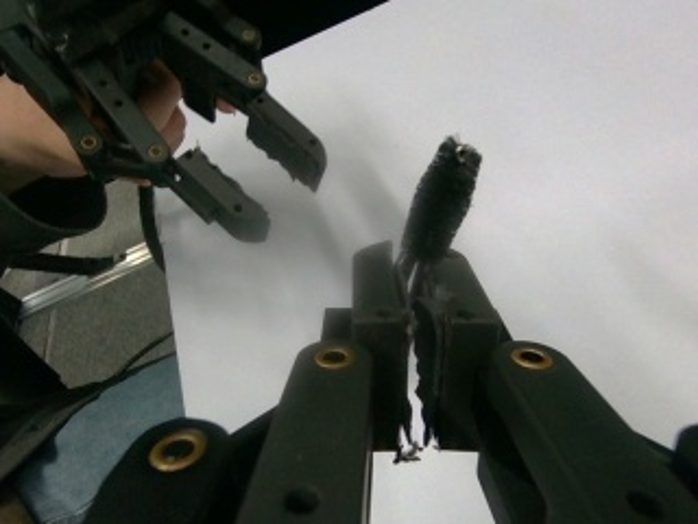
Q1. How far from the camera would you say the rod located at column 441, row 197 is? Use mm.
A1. 86 millimetres.

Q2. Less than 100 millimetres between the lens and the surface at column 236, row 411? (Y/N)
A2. N.

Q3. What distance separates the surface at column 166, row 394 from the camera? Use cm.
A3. 35.3 centimetres.

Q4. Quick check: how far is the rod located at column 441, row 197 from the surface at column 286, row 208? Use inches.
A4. 9.7 inches.

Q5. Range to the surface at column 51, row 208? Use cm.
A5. 32.9 centimetres.

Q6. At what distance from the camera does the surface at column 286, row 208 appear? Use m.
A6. 0.324 metres.

